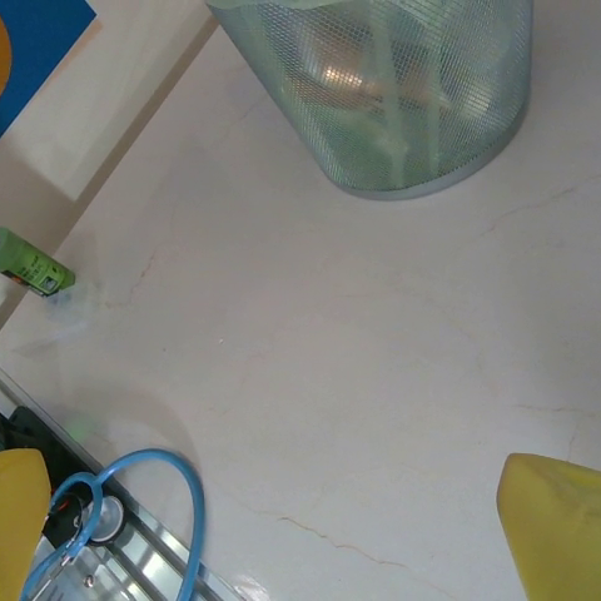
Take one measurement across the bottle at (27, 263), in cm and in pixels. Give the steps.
Real size ≈ 4.9 cm
Edge pixels: (16, 282), (37, 248)
Size in pixels = √((37 − 16)² + (282 − 248)²) = 40 px
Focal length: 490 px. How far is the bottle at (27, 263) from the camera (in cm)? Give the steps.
Distance from the camera = focal length × real size ÷ size in pixels = 490 × 4.9 ÷ 40 = 60.0 cm
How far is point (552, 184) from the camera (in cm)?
39.6
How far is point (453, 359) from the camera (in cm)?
36.9
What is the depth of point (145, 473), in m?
0.454
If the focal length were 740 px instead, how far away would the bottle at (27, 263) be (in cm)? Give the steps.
Distance from the camera = focal length × real size ÷ size in pixels = 740 × 4.9 ÷ 40 = 90.7 cm
